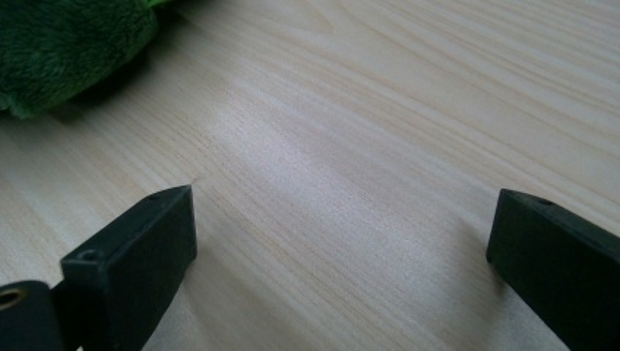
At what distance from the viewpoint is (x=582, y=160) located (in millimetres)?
113

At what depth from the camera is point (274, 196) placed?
0.107 m

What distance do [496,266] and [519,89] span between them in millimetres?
79

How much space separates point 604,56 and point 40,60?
217 mm

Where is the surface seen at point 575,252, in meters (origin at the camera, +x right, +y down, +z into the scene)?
(0.051, 0.015, 0.060)

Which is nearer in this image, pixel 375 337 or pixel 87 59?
pixel 375 337

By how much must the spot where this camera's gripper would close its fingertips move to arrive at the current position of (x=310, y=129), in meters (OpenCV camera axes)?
(-0.008, -0.024, 0.007)

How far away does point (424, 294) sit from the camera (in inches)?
3.63

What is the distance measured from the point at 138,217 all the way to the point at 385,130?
0.087 meters

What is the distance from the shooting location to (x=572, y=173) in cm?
11.0

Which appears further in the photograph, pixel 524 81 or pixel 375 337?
pixel 524 81

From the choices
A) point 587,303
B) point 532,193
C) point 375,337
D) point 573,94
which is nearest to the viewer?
point 587,303

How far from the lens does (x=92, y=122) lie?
0.121 metres

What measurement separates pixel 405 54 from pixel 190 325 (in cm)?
13.1

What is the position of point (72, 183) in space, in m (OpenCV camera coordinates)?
(-0.082, 0.003, 0.109)

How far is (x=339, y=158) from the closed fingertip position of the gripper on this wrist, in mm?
13

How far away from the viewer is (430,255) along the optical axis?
0.320 ft

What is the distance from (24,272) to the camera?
93mm

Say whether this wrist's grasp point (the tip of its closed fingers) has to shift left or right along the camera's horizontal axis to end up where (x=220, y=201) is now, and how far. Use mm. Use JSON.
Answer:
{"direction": "left", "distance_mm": 39}

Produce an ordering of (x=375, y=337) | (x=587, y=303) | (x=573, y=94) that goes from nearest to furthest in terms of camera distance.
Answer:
(x=587, y=303), (x=375, y=337), (x=573, y=94)

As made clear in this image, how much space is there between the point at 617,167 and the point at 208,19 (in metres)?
0.176

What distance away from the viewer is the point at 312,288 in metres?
0.093

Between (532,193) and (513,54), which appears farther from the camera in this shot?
(513,54)

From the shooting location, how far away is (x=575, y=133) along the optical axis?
0.388ft

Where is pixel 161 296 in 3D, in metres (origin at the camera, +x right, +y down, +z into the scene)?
(-0.032, 0.026, 0.068)

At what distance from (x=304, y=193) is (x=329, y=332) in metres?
0.043

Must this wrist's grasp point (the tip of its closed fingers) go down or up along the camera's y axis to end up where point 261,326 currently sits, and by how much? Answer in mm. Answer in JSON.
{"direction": "down", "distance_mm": 36}
